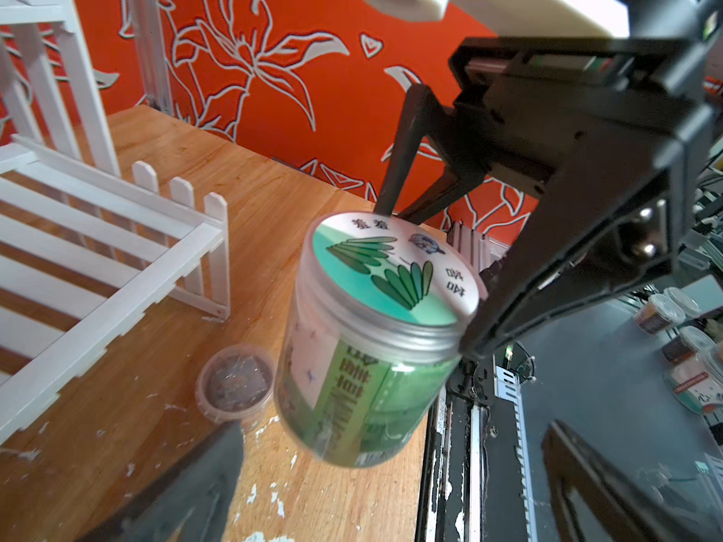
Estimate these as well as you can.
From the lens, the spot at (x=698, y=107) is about 7.0 cm away.
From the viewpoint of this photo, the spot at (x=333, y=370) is 12.1 cm away.
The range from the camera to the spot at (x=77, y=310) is 24.0 cm.
